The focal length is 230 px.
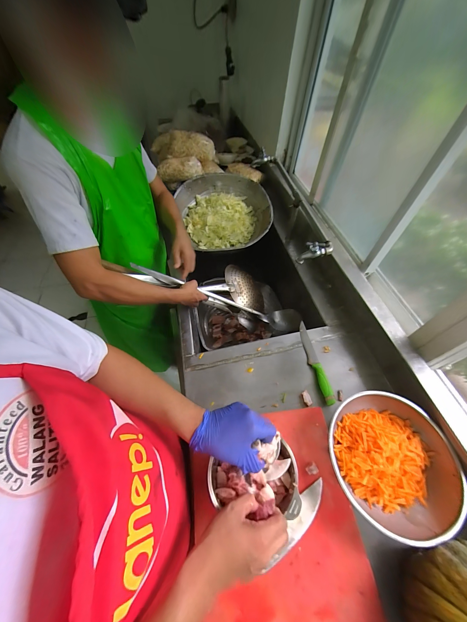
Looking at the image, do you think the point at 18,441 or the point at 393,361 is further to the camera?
the point at 393,361

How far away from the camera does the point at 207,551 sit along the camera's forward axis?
0.323 metres

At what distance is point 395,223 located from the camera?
2.255 feet

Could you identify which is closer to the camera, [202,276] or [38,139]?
[38,139]

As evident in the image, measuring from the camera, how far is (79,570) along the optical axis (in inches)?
6.09

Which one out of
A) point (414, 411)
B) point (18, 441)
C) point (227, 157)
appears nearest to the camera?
point (18, 441)

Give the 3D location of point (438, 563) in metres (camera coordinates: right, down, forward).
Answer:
(0.357, 0.441, 0.402)

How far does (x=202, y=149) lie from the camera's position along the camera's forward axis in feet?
3.698

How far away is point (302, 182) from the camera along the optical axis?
116.3 centimetres

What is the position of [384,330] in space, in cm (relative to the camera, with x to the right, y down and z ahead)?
(43.7, 5.7, 66.7)

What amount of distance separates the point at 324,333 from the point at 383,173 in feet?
3.202

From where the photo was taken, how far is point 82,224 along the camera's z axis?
1.736ft

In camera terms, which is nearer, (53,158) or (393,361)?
(53,158)

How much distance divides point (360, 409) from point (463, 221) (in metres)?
1.397

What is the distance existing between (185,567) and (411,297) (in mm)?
1510

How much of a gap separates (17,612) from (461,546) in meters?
0.654

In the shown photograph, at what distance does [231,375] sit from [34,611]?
1.796 ft

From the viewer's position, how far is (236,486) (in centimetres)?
41.6

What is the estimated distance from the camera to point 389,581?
0.447 metres

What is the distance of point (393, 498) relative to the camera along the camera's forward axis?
0.504m

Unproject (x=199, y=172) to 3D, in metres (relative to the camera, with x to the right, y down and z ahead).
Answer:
(-0.168, -0.699, 1.158)

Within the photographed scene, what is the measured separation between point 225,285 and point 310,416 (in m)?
0.521

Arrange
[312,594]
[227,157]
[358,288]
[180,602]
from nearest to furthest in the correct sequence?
[180,602] → [312,594] → [358,288] → [227,157]
